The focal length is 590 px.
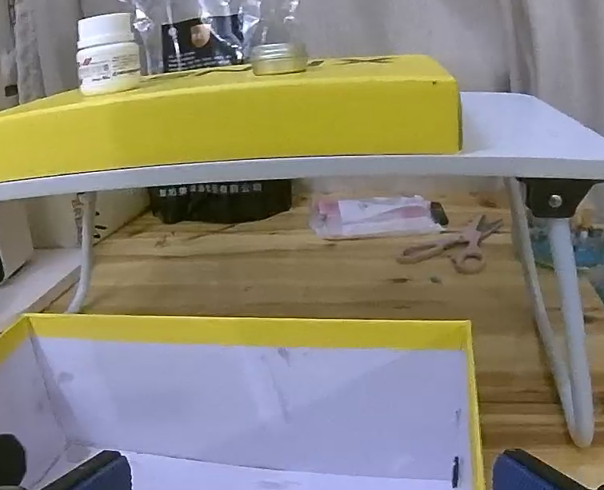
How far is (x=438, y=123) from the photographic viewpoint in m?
0.272

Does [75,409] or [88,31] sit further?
[75,409]

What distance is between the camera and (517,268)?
0.651 m

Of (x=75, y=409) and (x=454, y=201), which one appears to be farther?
(x=454, y=201)

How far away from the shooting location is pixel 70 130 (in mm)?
303

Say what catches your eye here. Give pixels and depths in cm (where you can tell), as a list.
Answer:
- small metal tin (280,59): 34.1 cm
- white pill bottle (106,55): 33.5 cm
- open yellow box (246,327): 33.4 cm
- clear zip bag (214,15)
- yellow box lid (214,127): 29.0 cm
- small white folding table (542,135)

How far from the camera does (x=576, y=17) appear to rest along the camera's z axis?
0.749m

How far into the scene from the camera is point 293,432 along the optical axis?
35.2cm

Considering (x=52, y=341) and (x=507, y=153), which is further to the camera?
(x=52, y=341)

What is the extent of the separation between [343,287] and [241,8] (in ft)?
1.523

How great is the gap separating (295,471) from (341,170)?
0.650ft

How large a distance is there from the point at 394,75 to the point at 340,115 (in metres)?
0.033

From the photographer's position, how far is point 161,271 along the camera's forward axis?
727mm

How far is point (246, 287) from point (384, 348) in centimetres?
35.6

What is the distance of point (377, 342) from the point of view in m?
0.321

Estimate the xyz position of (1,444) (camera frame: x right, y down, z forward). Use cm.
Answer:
(-9.7, 6.1, 16.5)

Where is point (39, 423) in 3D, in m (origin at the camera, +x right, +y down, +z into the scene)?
(-0.183, 0.119, 0.370)

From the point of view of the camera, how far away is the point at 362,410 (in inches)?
13.22
